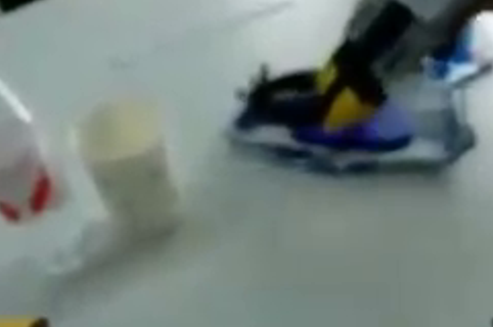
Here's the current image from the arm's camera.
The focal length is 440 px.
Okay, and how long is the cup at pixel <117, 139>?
101 mm.
